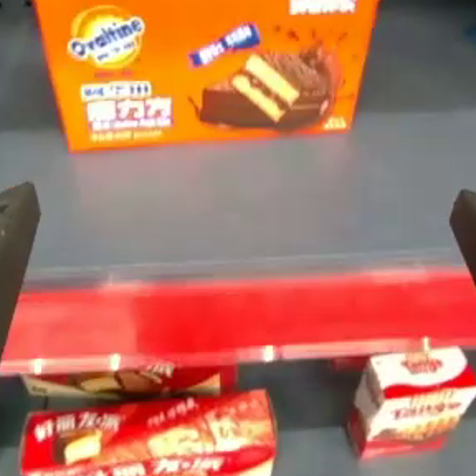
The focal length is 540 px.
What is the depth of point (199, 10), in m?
0.264
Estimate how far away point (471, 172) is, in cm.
29.9
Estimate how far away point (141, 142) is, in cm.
31.7
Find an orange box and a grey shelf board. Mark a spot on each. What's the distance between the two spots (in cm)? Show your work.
Orange box: at (207, 45), depth ≈ 27.7 cm
Grey shelf board: at (329, 202), depth ≈ 28.4 cm
Offset across the image ≈ 10.3 cm
Depth offset = 28.4 - 27.7 = 0.7 cm
Distance = √(offset across the image² + depth offset²) = √(10.3² + 0.7²) = 10.3 cm
